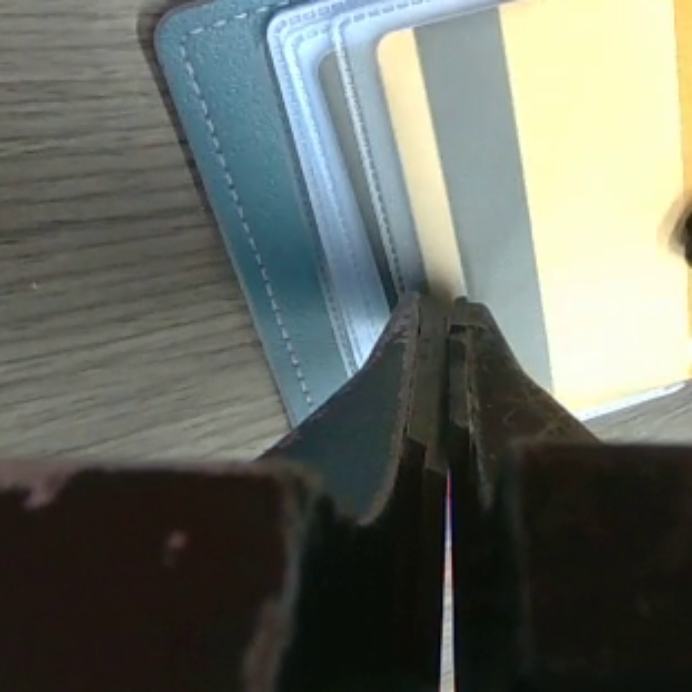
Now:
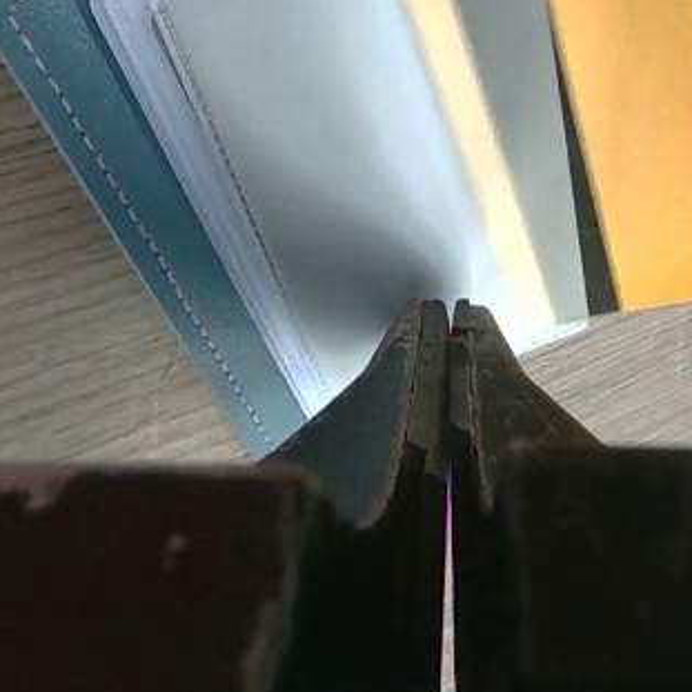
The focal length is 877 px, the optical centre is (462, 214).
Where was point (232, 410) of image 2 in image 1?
hidden
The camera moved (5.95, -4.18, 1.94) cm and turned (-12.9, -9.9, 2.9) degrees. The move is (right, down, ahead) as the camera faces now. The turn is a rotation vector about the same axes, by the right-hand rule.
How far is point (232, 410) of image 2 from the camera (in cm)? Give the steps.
In image 1: hidden, so can't triangulate
Depth ≈ 14.7 cm
